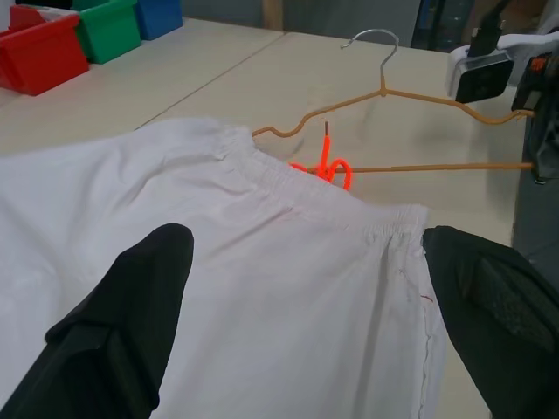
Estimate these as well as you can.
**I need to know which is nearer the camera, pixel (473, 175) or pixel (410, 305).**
Pixel (410, 305)

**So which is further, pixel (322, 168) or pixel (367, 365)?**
Pixel (322, 168)

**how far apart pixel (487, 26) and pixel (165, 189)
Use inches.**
10.9 inches

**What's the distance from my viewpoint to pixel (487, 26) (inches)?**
9.8 inches

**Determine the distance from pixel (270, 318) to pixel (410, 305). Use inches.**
3.3 inches

